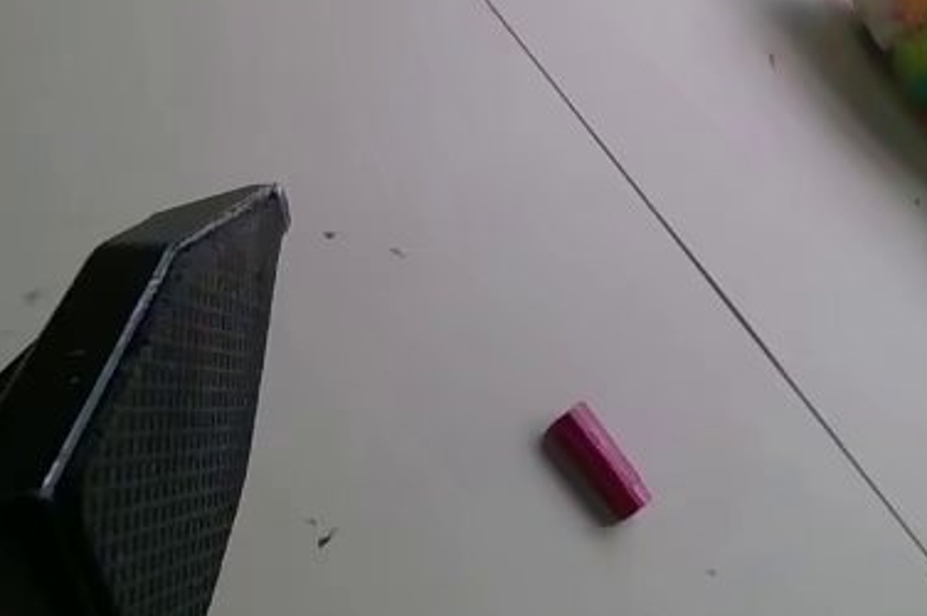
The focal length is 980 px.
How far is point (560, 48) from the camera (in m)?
0.390
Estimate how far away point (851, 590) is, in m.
0.276
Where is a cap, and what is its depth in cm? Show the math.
Pixel: (597, 464)
Opposite edges: (561, 414), (640, 509)
Size in pixels = √((640 - 561)² + (509 - 414)²) = 124 px
True size ≈ 3.2 cm
Depth = focal length × true size / size in pixels = 980 × 3.2 / 124 = 25.3 cm
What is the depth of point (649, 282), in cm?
32.6
